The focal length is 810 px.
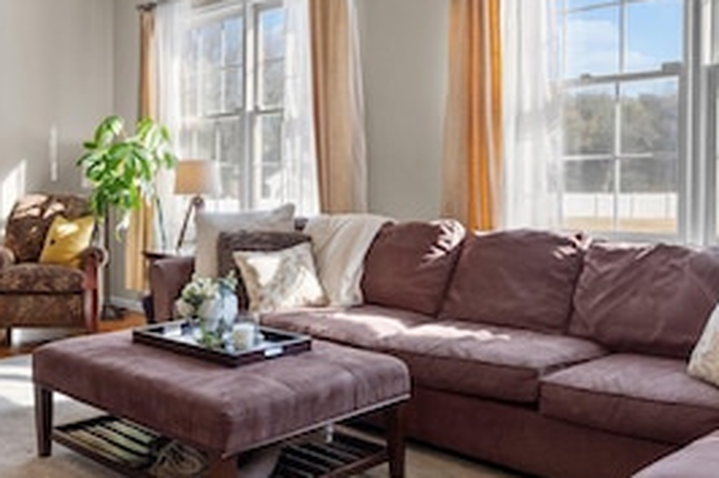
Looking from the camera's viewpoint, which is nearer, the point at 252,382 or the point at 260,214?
the point at 252,382

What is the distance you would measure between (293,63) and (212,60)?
3.46ft

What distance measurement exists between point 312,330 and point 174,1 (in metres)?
3.37

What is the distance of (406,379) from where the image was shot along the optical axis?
9.91 feet

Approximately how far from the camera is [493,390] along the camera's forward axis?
312 centimetres

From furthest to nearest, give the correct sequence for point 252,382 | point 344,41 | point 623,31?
point 344,41
point 623,31
point 252,382

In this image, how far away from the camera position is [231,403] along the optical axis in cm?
238

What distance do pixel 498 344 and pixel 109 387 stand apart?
1508 millimetres

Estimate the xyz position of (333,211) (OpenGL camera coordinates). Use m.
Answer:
(-0.18, 0.17, -4.88)

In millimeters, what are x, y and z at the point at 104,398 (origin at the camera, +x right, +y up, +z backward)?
(-874, -542, -2674)

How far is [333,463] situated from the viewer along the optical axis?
293 cm

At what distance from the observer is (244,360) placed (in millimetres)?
2812

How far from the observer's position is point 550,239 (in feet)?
12.6

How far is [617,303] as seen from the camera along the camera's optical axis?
3501 millimetres

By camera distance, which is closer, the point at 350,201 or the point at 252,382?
the point at 252,382

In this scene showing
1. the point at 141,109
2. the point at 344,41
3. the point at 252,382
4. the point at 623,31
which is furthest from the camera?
the point at 141,109

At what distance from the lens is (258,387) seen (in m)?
2.53

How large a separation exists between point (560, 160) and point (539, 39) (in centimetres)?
60

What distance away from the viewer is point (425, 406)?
3.34 m

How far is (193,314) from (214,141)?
117 inches

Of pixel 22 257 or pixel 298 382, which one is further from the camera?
pixel 22 257

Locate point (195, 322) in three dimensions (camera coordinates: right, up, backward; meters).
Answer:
(-0.66, -0.33, -3.16)

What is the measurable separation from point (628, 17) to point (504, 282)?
54.0 inches
